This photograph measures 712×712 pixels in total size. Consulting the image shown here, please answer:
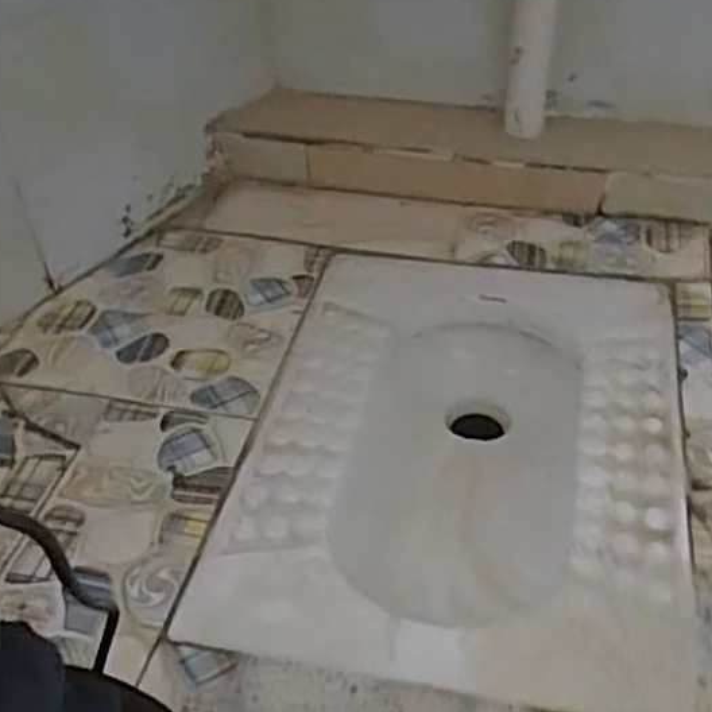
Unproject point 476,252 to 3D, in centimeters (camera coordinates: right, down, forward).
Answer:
(15.0, -12.8, 110.7)

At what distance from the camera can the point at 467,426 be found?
3.469 ft

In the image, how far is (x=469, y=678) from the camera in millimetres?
659

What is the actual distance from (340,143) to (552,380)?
41.2cm

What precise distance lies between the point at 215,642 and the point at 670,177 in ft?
2.627

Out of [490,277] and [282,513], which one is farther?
[490,277]

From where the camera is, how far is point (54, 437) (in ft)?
2.837

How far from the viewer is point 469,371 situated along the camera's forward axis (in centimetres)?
105.3

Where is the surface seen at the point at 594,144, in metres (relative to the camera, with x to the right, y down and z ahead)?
(0.314, -0.278, 1.168)

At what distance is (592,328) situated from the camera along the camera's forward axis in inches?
39.60

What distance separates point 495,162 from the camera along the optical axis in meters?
1.152

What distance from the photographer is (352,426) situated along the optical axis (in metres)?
0.865

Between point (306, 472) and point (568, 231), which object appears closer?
point (306, 472)

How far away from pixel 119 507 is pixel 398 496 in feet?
0.893

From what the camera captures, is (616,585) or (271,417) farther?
(271,417)

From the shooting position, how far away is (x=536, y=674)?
26.04 inches

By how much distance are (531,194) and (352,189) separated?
235 mm

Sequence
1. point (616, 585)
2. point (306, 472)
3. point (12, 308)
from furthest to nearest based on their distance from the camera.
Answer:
point (12, 308) → point (306, 472) → point (616, 585)

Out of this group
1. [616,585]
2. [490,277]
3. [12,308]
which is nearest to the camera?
[616,585]

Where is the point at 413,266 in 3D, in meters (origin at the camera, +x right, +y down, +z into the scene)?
(0.070, -0.109, 1.089)

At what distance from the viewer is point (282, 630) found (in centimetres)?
69.5

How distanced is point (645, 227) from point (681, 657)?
0.639 m

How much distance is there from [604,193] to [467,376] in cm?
31.7
